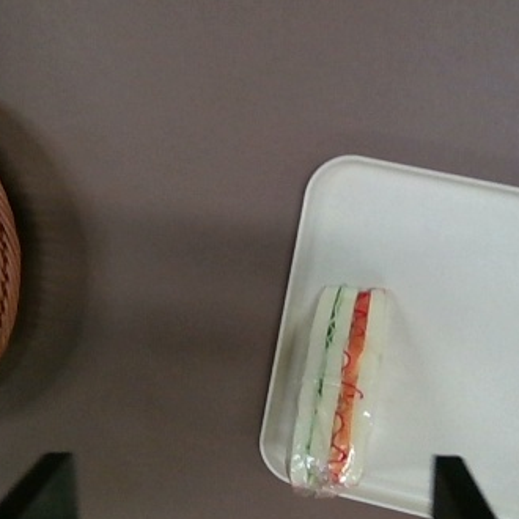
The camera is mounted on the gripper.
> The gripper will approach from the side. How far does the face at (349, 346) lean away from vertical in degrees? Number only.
63
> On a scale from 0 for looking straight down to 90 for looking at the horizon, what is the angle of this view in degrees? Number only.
16
